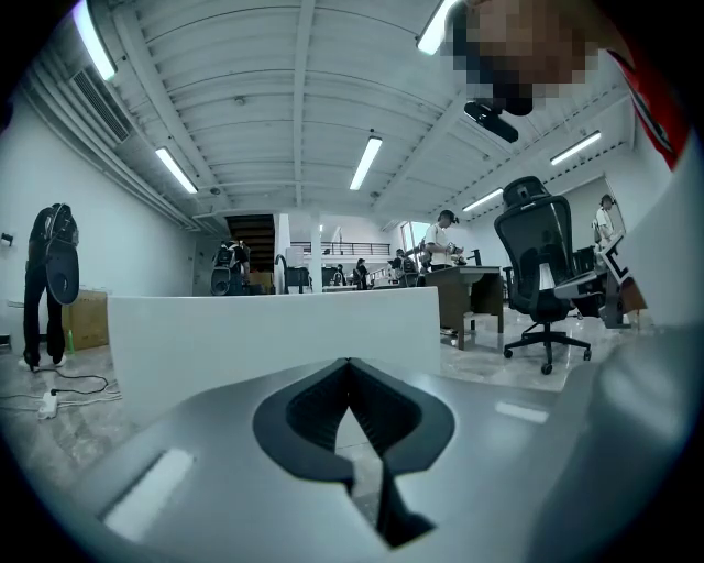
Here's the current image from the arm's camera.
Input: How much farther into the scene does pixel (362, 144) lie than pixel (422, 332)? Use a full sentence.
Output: The depth of pixel (362, 144) exceeds that of pixel (422, 332) by 5.4 feet.
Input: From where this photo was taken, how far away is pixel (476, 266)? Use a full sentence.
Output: Pixel (476, 266) lies at roughly 4.7 feet from the camera.
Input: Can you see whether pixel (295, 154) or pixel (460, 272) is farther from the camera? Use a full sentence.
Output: For pixel (295, 154) versus pixel (460, 272), the deeper object is pixel (295, 154).
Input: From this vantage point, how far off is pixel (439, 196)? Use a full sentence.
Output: In camera coordinates, pixel (439, 196) has a depth of 12.3 feet.
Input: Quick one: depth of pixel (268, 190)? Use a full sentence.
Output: Pixel (268, 190) is at a depth of 10.6 feet.
